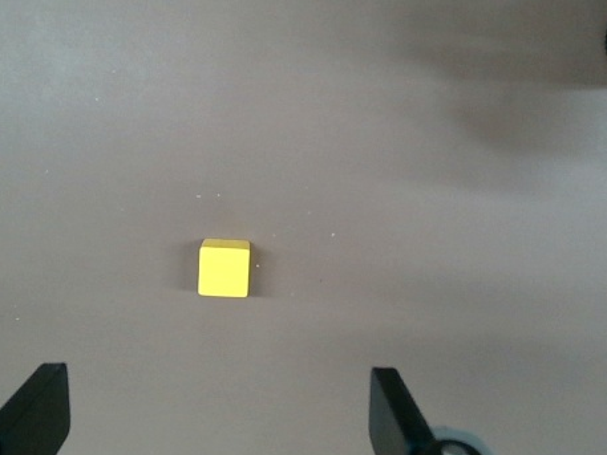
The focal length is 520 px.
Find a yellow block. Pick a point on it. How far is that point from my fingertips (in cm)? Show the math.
Where the fingertips would meet: at (224, 380), depth ≈ 16.4 cm
Yellow block: at (223, 258), depth ≈ 51.5 cm
Ahead = object depth − fingertip depth = 51.5 − 16.4 = 35.1 cm
Right of the fingertips ≈ -2.4 cm
Down from the fingertips ≈ 0.5 cm
Total distance = √(ahead² + right² + down²) = √(35.1² + (-2.4)² + 0.5²) = 35.2 cm
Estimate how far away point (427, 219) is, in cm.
56.0
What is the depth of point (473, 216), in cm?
55.9
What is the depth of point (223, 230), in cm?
56.5
